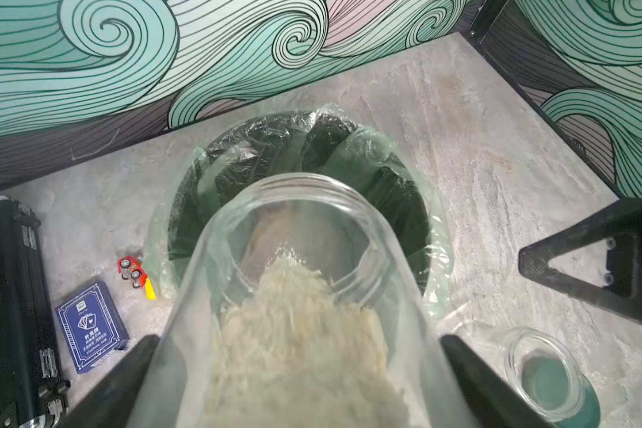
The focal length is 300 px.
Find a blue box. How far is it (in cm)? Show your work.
Position in the image: (91, 323)
Endpoints: (76, 294), (104, 357)
Apparent size = sqrt((104 - 76)^2 + (357 - 294)^2) = 69 px
Physical size: about 8.8 cm
Distance from the camera = focal length * physical size / apparent size = 300 * 8.8 / 69 = 38.3 cm
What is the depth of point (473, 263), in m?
0.464
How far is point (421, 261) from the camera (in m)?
0.217
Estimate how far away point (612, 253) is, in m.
0.181
